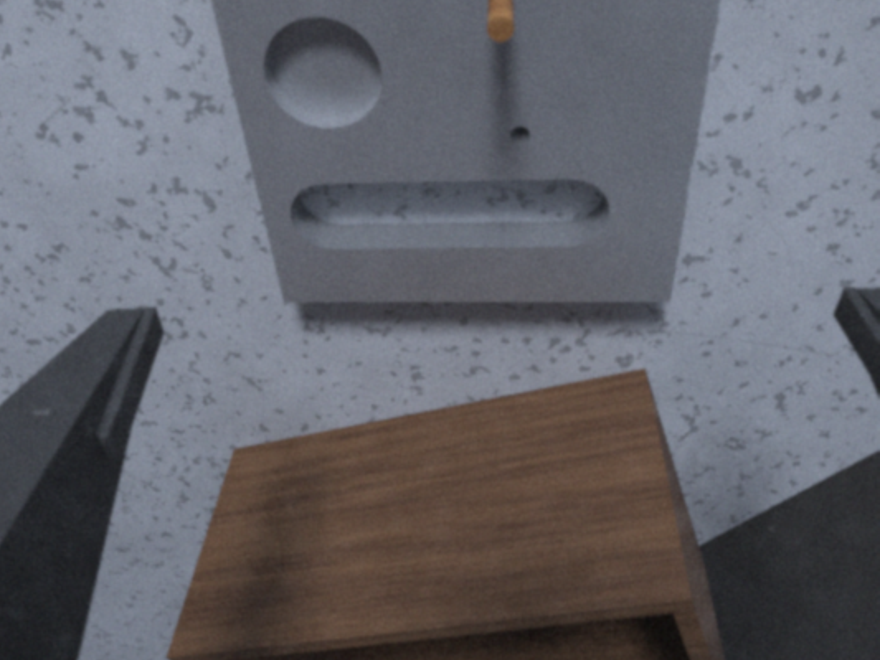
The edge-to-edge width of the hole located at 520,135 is 4 mm.
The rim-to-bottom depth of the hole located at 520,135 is 6 mm.
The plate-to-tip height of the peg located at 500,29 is 24 mm.
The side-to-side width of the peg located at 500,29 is 4 mm.
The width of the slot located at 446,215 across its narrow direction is 18 mm.
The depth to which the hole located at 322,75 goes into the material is 5 mm.
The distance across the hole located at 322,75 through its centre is 23 mm.
